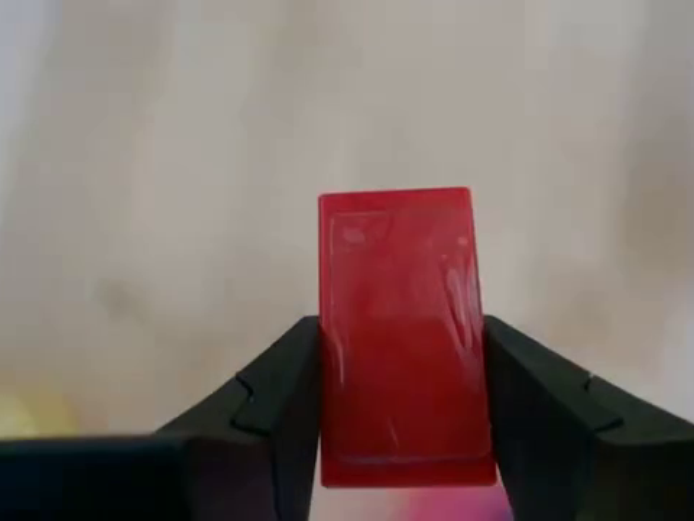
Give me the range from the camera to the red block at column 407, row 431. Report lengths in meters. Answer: Approx. 0.09 meters.
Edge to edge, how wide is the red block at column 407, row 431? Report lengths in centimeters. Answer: Approx. 3 centimeters.
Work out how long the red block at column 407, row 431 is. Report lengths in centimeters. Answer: Approx. 6 centimeters.
